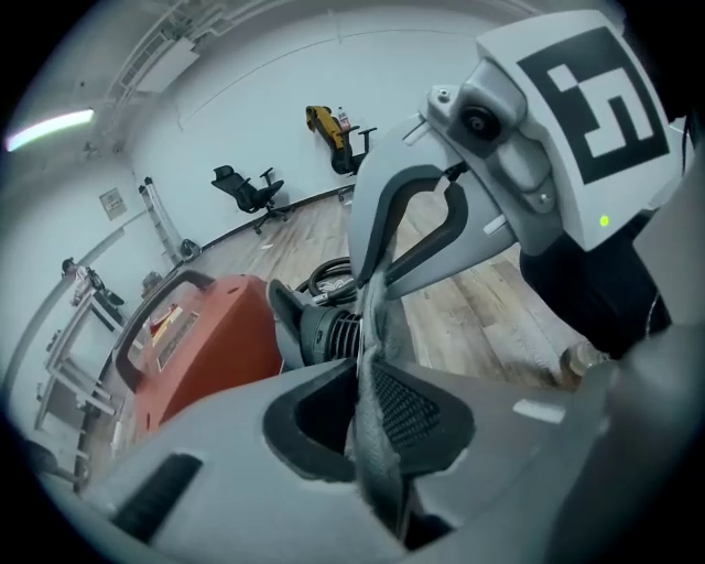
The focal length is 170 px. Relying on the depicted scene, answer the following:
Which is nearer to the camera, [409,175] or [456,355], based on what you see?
[409,175]

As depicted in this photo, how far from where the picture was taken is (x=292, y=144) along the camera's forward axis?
1.81m

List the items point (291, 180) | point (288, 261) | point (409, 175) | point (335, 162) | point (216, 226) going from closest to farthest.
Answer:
point (409, 175)
point (288, 261)
point (335, 162)
point (291, 180)
point (216, 226)

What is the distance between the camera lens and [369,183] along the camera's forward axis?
0.359ft

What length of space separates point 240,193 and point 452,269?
251.4 cm

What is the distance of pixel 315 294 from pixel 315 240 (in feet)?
2.37

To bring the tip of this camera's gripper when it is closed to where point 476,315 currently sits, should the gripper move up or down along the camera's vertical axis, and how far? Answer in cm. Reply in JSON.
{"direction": "down", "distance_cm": 7.1}

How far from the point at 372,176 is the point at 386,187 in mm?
13

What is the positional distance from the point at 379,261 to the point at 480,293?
0.58 m

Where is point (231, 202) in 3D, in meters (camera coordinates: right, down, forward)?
(-2.086, -1.247, 2.231)

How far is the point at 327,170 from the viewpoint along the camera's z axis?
2095 mm

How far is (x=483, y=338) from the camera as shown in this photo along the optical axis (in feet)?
1.35

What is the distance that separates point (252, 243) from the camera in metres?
1.71

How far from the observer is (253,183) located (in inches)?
82.16

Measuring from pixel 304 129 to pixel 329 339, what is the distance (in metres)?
2.62

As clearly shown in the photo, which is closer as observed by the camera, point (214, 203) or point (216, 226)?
point (214, 203)

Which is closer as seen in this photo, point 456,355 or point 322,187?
point 456,355

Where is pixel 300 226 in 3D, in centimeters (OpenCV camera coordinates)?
(-60.2, -53.2, 163.8)

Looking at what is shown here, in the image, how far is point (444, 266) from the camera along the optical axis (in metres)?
0.11

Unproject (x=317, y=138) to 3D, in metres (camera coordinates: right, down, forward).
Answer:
(-0.533, -1.838, 1.789)

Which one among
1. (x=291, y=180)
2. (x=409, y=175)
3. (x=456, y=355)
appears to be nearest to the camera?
(x=409, y=175)

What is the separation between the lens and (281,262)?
3.690ft

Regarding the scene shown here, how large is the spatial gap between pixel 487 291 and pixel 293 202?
8.712ft

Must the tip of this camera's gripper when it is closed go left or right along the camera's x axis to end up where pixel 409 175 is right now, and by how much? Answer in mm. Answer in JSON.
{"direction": "right", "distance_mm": 27}

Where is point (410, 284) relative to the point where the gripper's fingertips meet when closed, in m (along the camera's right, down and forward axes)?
(0.031, -0.048, 0.012)

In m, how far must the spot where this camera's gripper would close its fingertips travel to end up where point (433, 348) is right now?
0.42

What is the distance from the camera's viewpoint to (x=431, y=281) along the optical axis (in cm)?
11.6
